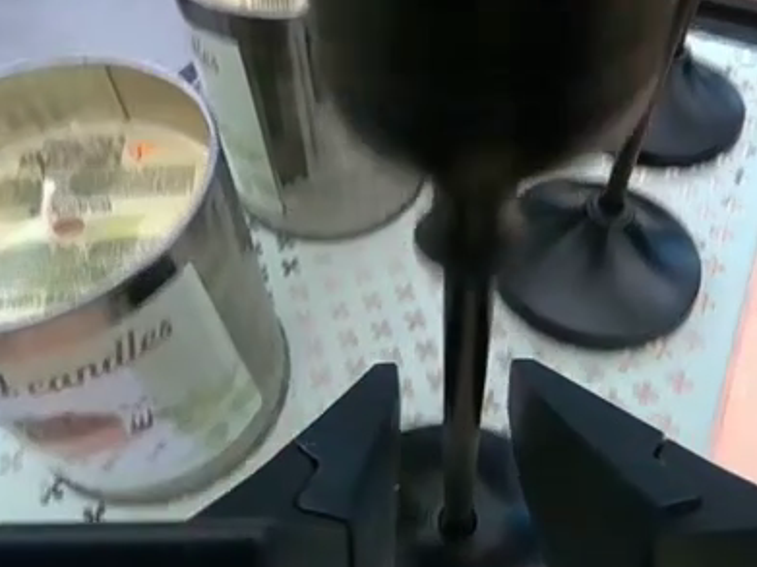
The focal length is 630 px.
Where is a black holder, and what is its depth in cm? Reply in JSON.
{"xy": [697, 122], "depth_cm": 21.1}
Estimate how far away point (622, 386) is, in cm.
16.9
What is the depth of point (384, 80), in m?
0.062
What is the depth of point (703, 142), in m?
0.210
